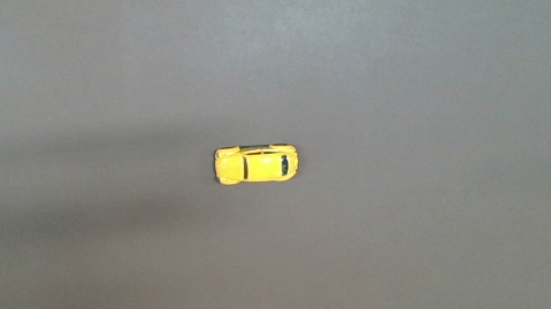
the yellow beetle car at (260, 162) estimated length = 4.2 inches
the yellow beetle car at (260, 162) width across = 1.8 inches
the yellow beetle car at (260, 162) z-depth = 22.1 inches
